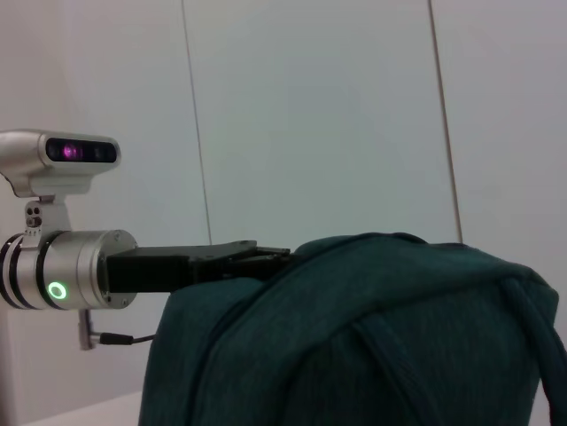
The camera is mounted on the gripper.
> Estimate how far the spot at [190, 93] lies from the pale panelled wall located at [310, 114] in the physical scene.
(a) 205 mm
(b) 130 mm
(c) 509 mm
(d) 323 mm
(a) 205 mm
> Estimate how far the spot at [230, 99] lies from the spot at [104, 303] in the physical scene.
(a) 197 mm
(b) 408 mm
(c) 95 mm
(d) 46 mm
(b) 408 mm
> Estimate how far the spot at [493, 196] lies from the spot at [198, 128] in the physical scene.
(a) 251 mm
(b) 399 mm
(b) 399 mm
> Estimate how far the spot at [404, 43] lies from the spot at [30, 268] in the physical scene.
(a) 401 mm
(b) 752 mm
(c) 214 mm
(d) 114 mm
(a) 401 mm
